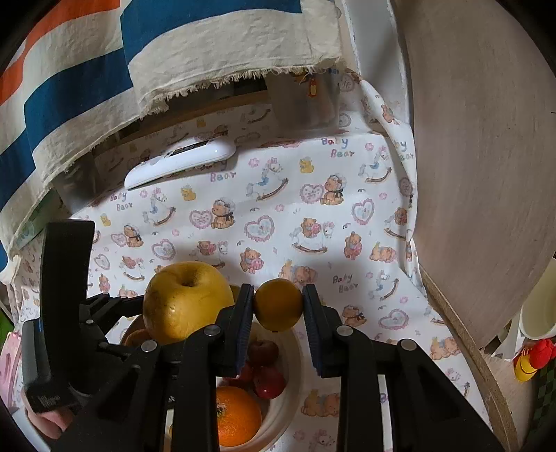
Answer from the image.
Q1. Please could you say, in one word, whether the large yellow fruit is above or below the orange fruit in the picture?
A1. Above

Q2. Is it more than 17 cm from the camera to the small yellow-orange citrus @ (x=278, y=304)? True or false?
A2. false

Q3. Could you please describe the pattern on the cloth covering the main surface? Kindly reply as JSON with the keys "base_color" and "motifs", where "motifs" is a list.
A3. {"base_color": "white", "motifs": ["bears", "hearts"]}

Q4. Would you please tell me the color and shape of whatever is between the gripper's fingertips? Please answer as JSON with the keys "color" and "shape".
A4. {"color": "amber-orange", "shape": "round"}

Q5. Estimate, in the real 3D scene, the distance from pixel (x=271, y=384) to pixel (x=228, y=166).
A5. 20.5 cm

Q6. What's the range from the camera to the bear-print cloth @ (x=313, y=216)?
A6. 24.8 cm

